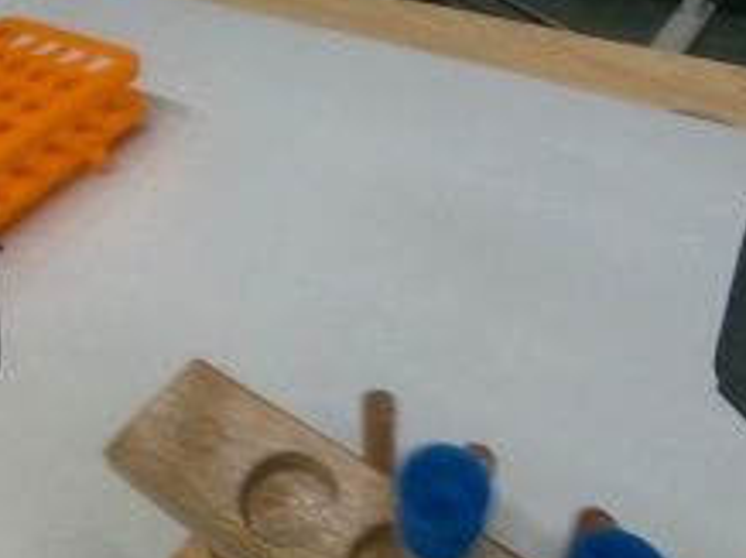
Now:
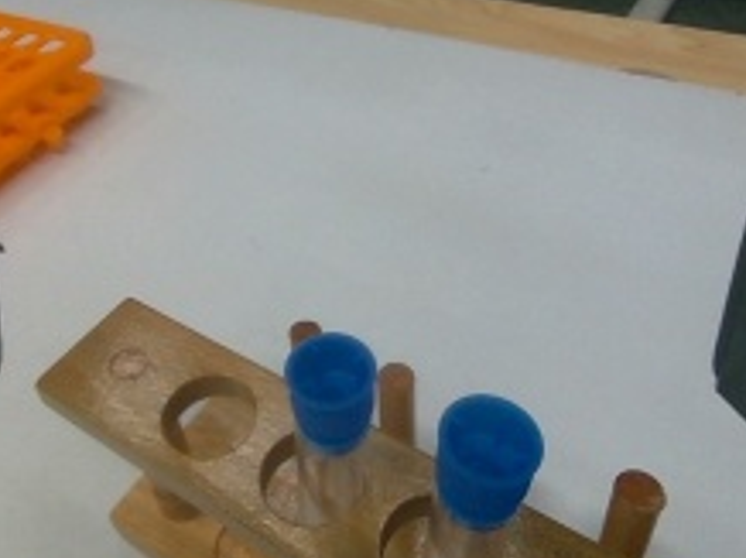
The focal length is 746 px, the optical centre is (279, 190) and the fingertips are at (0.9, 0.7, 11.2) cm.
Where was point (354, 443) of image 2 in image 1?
[456, 557]
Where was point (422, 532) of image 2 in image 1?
out of view
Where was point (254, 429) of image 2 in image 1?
[334, 514]
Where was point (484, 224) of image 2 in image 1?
[533, 266]
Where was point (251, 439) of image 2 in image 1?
[332, 527]
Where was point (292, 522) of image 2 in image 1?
out of view
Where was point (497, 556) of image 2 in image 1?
out of view
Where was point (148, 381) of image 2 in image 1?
[221, 454]
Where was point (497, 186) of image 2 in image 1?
[549, 228]
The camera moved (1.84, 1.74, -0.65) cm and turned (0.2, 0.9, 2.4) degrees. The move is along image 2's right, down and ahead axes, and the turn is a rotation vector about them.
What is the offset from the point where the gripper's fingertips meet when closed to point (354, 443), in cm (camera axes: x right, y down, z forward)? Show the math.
Same point in image 1: (456, 557)
Lens distortion: small
With the camera's turn undone = (456, 557) rotated by (-0.2, -0.9, -2.4) degrees = (459, 551)
Parallax in y = 551 - 443 = 108 px
Pixels from centre = 551 - 190 = 361 px
Depth = (focal length · move down - pixels from centre · move ahead) / parallax = (746 · 1.74 - 361 · (-0.65)) / 108 = (1298.04 - (-234.65)) / 108 = 1532.69 / 108 = 14.2 cm
Right of the camera = (x - centre x) · depth / focal length = (354 - 279) · 14.2 / 746 = 1.4 cm
Down from the camera = (y - centre y) · depth / focal length = (443 - 190) · 14.2 / 746 = 4.8 cm
From the fingertips = (right, down, depth) - fingertips = (1.4, 4.8, 14.2) - (0.9, 0.7, 11.2) = (0.5, 4.1, 3.0) cm
Between the fingers? no
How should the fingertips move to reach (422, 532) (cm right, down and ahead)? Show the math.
Same point in image 1: out of view, so can't triangulate
Estimated depth ≈ 15.3 cm
Right of the camera = (x - centre x) · depth / focal length = (422 - 279) · 15.3 / 746 = 2.9 cm
Down from the camera = (y - centre y) · depth / focal length = (532 - 190) · 15.3 / 746 = 7.0 cm
From the fingertips = (right, down, depth) - fingertips = (2.9, 7.0, 15.3) - (0.9, 0.7, 11.2) = (2.0, 6.3, 4.1) cm
Between the fingers? no
